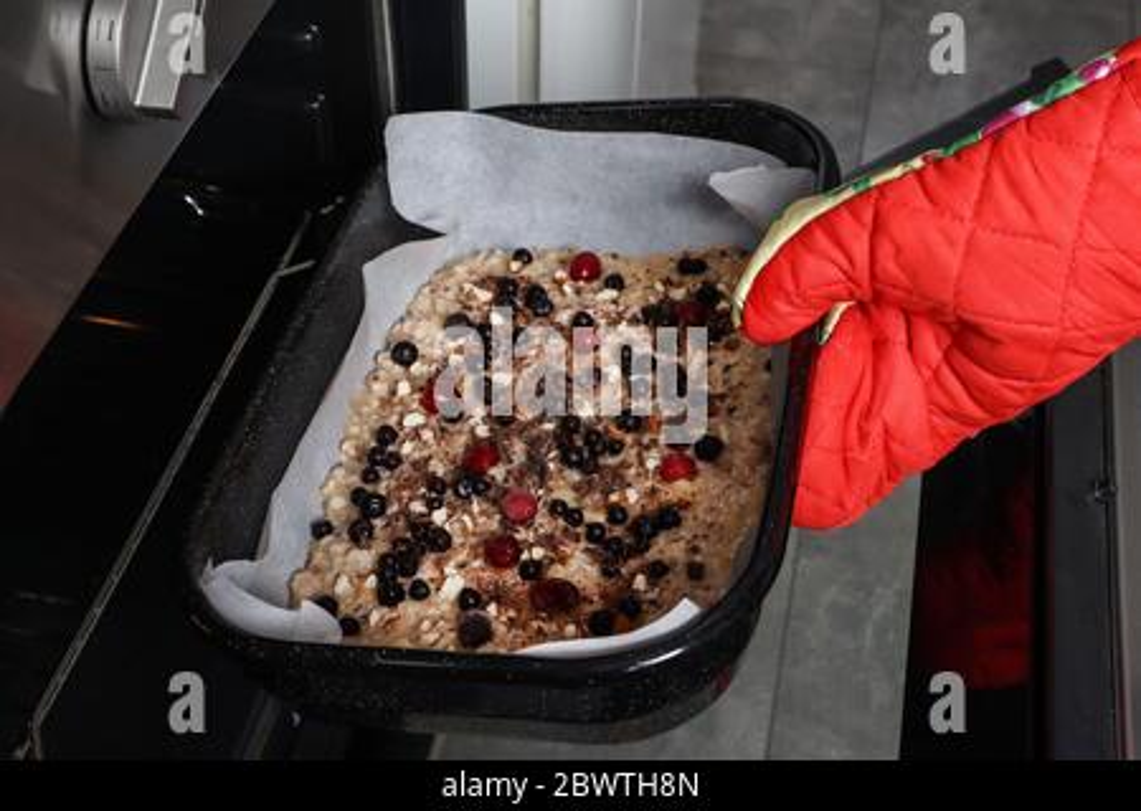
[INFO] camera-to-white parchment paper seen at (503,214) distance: 1054 millimetres
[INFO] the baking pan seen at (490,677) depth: 830 millimetres
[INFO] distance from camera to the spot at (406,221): 1027 millimetres
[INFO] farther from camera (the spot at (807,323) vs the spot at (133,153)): The spot at (807,323)
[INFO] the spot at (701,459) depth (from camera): 974 millimetres
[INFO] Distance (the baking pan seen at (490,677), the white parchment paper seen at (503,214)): 300 millimetres
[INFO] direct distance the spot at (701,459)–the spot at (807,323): 81 millimetres
